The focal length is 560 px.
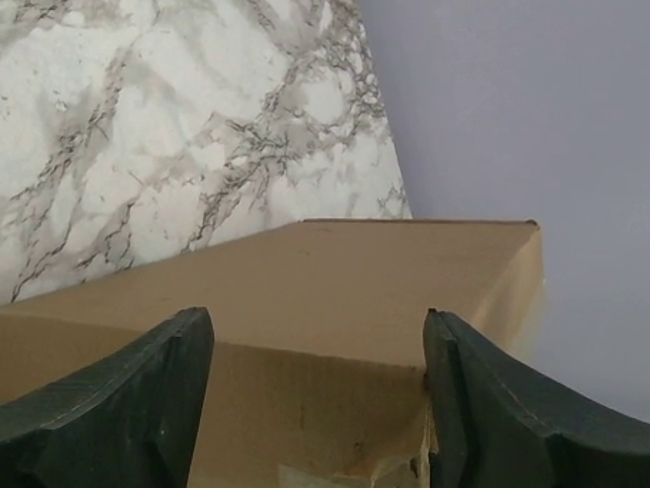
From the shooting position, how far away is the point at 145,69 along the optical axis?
318 millimetres

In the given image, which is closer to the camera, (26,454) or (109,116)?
(26,454)

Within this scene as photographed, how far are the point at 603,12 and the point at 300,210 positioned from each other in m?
0.370

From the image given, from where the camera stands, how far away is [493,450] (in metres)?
0.089

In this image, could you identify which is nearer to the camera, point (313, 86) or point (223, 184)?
point (223, 184)

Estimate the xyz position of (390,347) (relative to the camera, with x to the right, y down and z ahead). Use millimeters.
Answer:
(19, 30, 160)

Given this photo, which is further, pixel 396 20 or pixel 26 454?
pixel 396 20

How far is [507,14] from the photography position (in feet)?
1.902

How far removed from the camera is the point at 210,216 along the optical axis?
1.182ft

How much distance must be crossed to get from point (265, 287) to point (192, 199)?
0.428 feet

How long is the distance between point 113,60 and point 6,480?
0.278 m

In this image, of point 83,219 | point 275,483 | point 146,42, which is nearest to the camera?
point 275,483

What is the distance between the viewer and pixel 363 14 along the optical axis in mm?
626

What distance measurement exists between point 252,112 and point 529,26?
1.118 ft

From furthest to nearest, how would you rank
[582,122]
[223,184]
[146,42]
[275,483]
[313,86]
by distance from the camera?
[582,122]
[313,86]
[223,184]
[146,42]
[275,483]

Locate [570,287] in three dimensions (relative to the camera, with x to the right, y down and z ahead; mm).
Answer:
(317, 56, 711)

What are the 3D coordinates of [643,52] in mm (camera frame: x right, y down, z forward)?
(321, -193, 552)

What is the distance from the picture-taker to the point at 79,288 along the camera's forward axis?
252 millimetres

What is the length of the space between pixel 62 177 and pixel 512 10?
0.493 metres

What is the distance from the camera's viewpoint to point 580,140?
61.6cm

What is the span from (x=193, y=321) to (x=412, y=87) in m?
0.568

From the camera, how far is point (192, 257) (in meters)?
0.317

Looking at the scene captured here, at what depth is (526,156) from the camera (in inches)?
25.48
